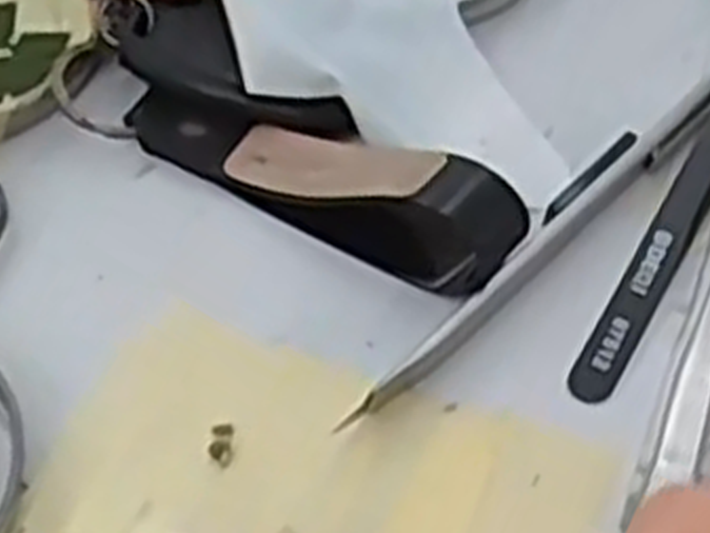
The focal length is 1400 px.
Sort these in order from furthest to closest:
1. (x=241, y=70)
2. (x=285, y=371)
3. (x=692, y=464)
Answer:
(x=241, y=70), (x=285, y=371), (x=692, y=464)

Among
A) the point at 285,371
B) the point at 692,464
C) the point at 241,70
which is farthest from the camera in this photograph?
the point at 241,70

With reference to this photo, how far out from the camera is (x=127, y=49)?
353mm

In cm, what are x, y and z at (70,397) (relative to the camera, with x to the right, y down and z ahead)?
(-6.1, 2.8, 31.5)

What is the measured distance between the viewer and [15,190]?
0.352 metres

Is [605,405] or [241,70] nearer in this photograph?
[605,405]

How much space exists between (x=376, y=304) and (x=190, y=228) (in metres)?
0.049

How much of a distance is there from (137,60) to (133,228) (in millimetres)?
43

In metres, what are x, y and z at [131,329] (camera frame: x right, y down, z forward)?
(-0.049, 0.014, 0.324)

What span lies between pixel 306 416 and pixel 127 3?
11.9 centimetres

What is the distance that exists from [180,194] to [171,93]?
0.026 meters

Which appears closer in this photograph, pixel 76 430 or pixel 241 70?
pixel 76 430

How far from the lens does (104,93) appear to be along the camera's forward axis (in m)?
0.356

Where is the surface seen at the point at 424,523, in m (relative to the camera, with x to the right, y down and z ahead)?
(0.014, 0.053, 0.288)

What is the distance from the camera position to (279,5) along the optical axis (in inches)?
13.92

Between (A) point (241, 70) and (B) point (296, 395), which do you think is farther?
(A) point (241, 70)

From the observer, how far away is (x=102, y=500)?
297mm

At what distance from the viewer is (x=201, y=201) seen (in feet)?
1.127

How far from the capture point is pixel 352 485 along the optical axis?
0.296 metres

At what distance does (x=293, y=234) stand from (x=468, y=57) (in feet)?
0.227

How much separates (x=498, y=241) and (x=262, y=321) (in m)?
0.056

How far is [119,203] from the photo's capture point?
13.65 inches

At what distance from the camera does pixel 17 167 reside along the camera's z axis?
0.355 meters
